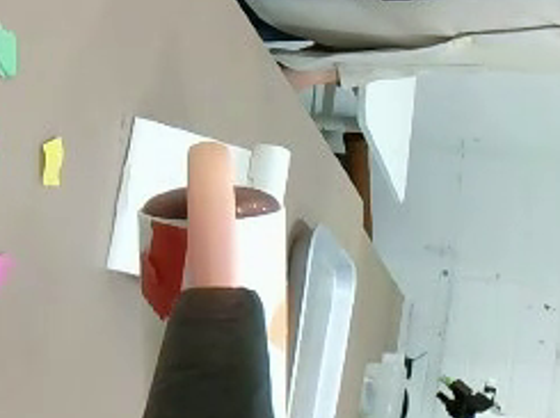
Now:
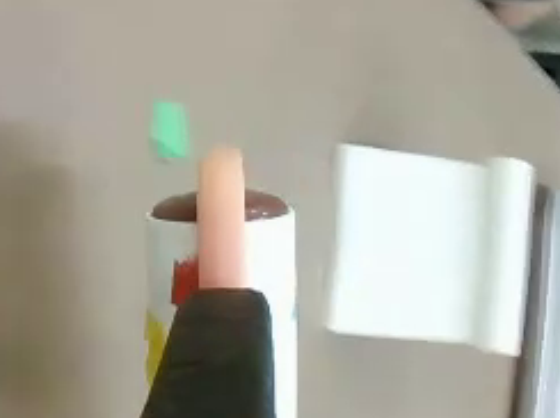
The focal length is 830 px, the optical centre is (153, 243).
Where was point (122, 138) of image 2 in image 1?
out of view
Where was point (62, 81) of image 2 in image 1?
out of view
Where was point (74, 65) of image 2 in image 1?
out of view
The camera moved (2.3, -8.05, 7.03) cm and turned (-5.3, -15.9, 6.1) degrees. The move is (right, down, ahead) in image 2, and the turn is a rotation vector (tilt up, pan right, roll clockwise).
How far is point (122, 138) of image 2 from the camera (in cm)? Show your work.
In image 1: out of view, so can't triangulate
Depth: about 31.1 cm
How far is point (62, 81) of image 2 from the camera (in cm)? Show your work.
In image 1: out of view, so can't triangulate
Depth: about 28.6 cm
